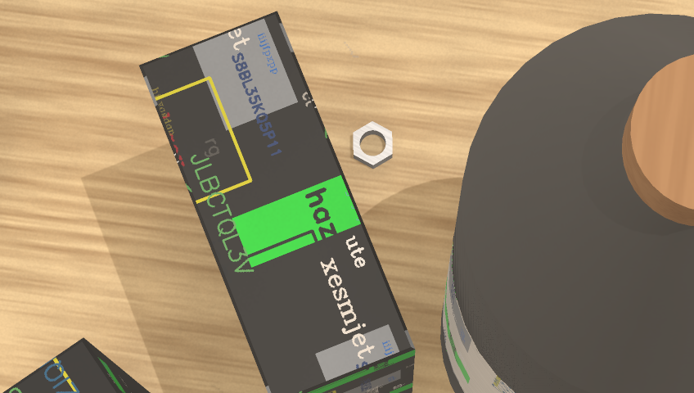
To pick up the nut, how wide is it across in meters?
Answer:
~0.012 m
